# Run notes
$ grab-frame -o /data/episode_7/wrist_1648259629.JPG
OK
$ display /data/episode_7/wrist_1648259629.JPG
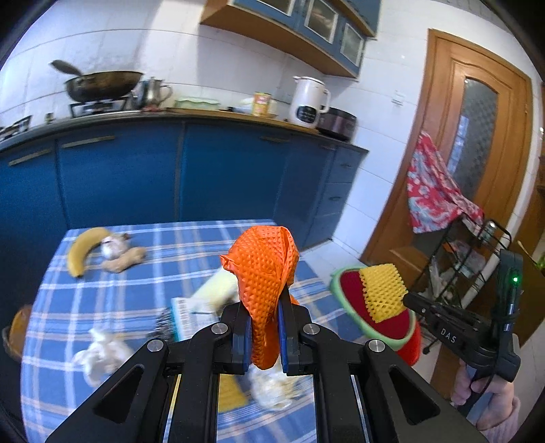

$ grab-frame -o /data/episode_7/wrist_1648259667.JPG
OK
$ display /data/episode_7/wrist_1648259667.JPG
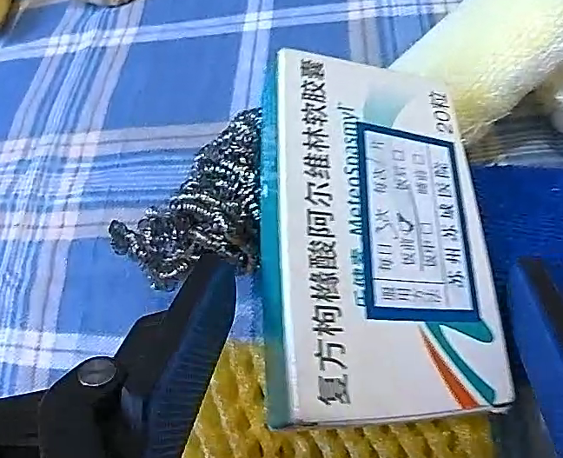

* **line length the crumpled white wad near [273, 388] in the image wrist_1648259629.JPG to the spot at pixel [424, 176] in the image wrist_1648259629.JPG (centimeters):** 136
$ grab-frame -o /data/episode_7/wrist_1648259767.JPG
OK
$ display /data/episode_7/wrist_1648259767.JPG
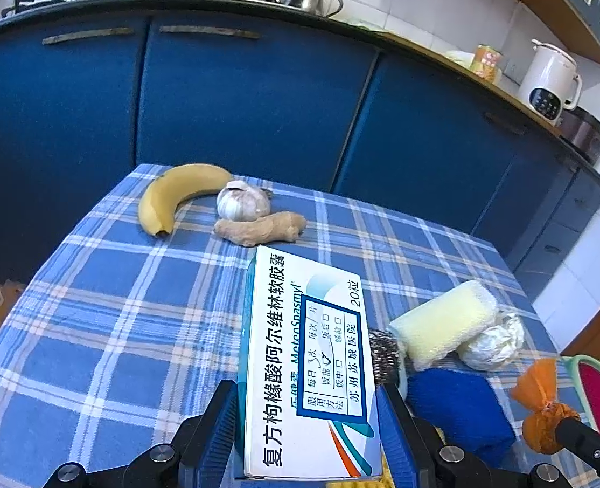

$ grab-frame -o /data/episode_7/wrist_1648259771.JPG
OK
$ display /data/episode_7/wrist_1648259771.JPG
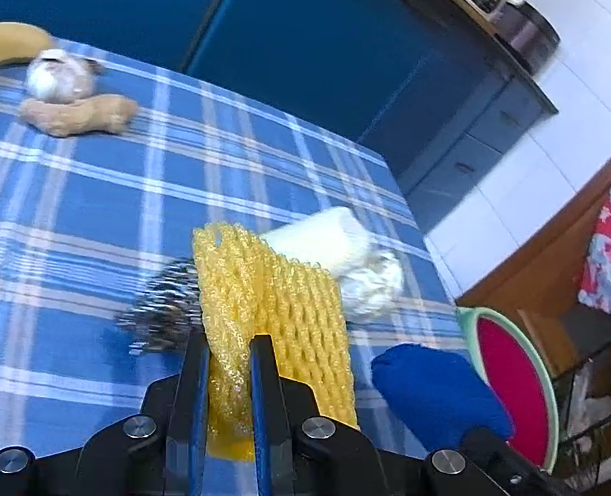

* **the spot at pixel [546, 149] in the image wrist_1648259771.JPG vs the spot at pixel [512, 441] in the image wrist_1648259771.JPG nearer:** spot at pixel [512, 441] in the image wrist_1648259771.JPG
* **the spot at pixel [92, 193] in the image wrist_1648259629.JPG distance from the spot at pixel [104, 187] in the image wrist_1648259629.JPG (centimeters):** 4
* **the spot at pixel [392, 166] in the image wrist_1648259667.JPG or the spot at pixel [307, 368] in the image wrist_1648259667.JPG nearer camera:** spot at pixel [307, 368] in the image wrist_1648259667.JPG
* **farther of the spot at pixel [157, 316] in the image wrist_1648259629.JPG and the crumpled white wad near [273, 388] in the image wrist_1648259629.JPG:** spot at pixel [157, 316] in the image wrist_1648259629.JPG
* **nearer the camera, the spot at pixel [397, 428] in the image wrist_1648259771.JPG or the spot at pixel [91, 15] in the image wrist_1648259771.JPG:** spot at pixel [397, 428] in the image wrist_1648259771.JPG
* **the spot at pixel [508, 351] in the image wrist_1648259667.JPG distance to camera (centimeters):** 11
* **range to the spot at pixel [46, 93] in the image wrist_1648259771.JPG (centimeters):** 24
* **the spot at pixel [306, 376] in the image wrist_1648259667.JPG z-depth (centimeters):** 10
